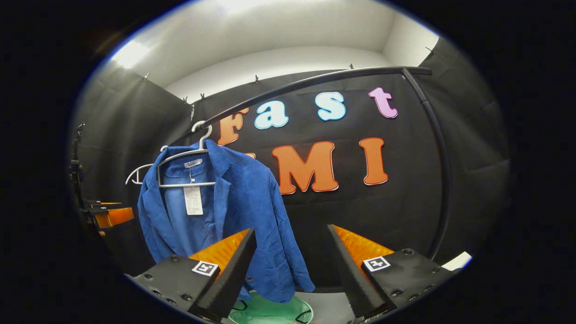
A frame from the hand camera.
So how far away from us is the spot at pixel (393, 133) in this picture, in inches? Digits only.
29.1
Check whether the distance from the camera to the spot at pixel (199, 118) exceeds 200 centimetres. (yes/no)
No
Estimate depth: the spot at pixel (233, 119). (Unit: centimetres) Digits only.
101.4
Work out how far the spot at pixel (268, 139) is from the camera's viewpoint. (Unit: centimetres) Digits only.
93.9
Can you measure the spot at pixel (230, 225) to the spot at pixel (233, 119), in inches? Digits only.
35.5
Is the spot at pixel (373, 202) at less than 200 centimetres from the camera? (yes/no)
Yes
